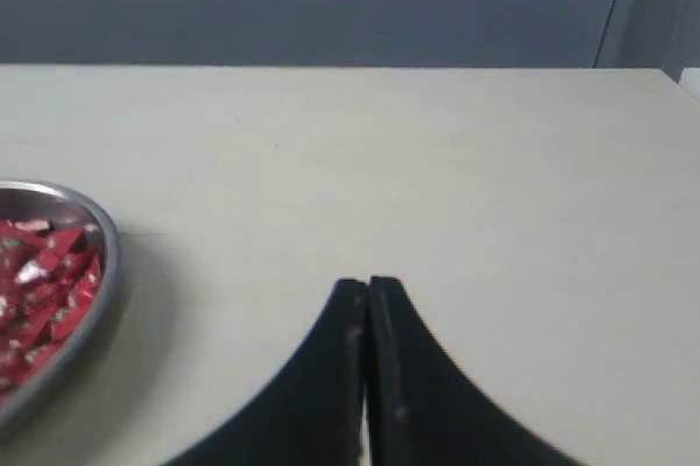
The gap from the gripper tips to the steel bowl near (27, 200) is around 38 cm.
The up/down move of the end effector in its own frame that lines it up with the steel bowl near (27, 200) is 10 cm down.
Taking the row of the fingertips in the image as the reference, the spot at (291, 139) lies above it.
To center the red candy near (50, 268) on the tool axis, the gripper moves 20 cm to the left and 12 cm down.
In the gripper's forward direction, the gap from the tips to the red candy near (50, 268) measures 22 cm.
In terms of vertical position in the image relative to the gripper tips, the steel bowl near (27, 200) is further up.
